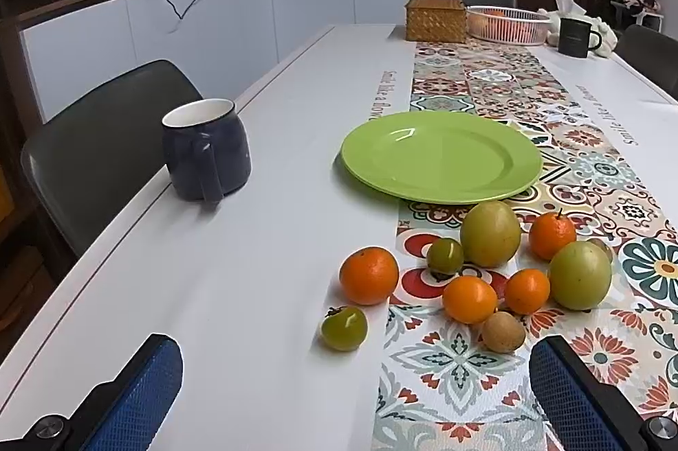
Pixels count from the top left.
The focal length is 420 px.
If a laser pointer held at the green tomato at (x=343, y=329) put its dot on the black mug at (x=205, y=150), in which direction across the image was it shining, right or left?
left

If this photo is mirrored horizontally, which side of the black mug will the green tomato at (x=343, y=329) be on, left or right?
left

If a short strip of tape had to go all the way around its width, which is it less likely to reach around, the green tomato at (x=343, y=329) or the black mug?
the black mug

